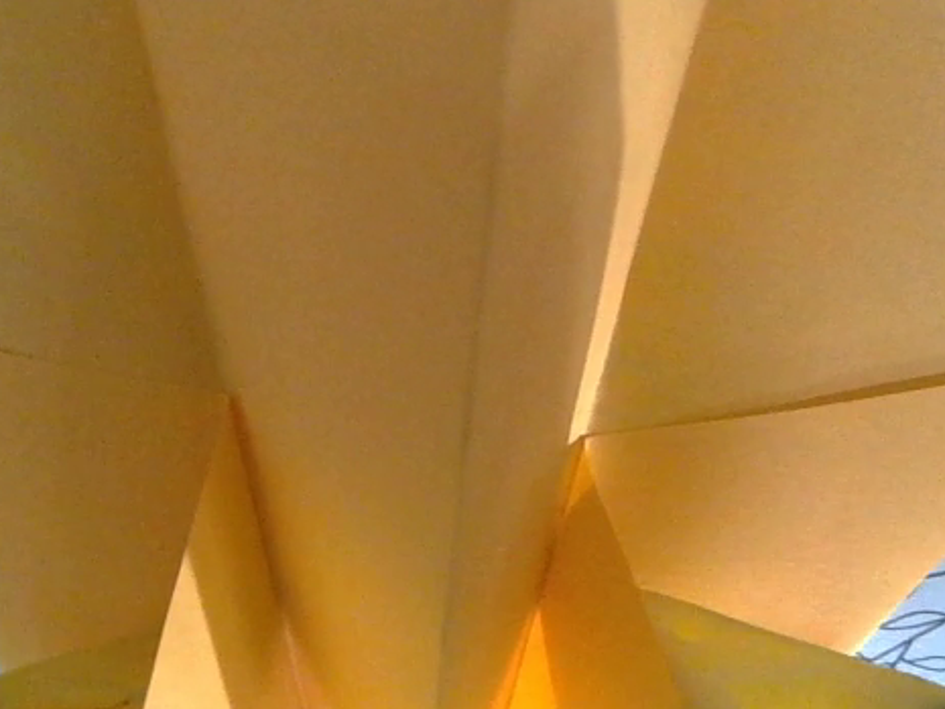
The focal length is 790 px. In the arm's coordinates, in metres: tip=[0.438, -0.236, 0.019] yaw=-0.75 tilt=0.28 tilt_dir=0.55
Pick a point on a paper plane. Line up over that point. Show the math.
Paper plane: at (368, 263)
Spot straight below the gripper: (430, 634)
Gap right in the picture ≈ -0.006 m
Gap up in the picture ≈ 0.045 m
Picture right, in the arm's axes = (cos(yaw), sin(yaw)) = (cos(-0.75), sin(-0.75)) = (0.732, -0.682)
Picture up, in the arm's axes = (-sin(yaw), cos(yaw)) = (0.682, 0.732)
Move = gap right × picture right + gap up × picture up = -0.006 × (0.732, -0.682) + 0.045 × (0.682, 0.732) = (0.026, 0.037) m
Target = tip + move = (0.438, -0.236) + (0.026, 0.037) = (0.464, -0.199) m
Length of the move = √(0.026² + 0.037²) = 0.045 m
Lined up before moving (within 0.02 m)? 0.045 ≥ 0.02, so no
